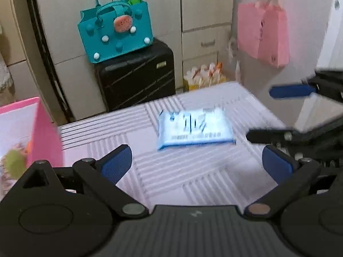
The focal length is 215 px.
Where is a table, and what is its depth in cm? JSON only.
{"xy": [192, 178], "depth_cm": 30.1}
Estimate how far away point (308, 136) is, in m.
0.159
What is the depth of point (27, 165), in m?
0.243
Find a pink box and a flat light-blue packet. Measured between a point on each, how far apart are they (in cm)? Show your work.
Pink box: at (47, 141), depth ≈ 26.0 cm
Flat light-blue packet: at (195, 131), depth ≈ 36.0 cm
Difference in the image plane ≈ 22.3 cm
Depth difference = 36.0 − 26.0 = 10.0 cm
Distance = √(difference in the image plane² + depth difference²) = √(22.3² + 10.0²) = 24.4 cm
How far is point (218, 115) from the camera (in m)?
0.391
